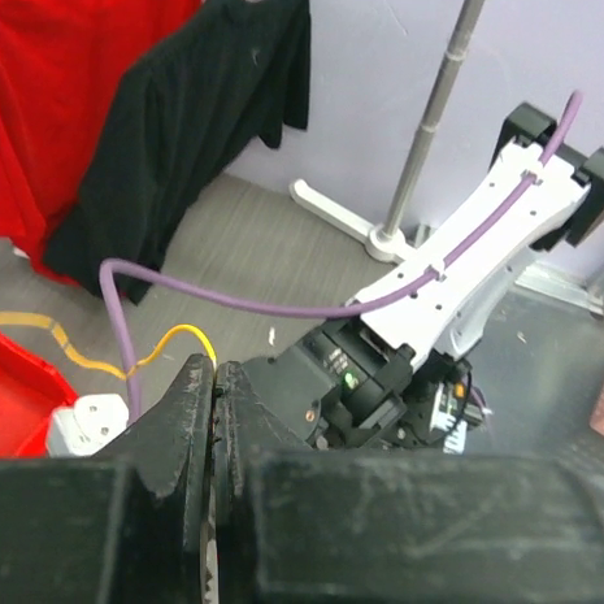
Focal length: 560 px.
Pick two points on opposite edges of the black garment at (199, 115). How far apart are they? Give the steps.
Physical span ≈ 50.2 cm
Endpoints: (44, 264), (308, 11)
Span in the image = √((308 - 44)² + (264 - 11)²) = 366 px
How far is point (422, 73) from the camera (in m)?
0.76
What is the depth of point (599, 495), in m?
0.70
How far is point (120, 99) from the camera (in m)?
0.49
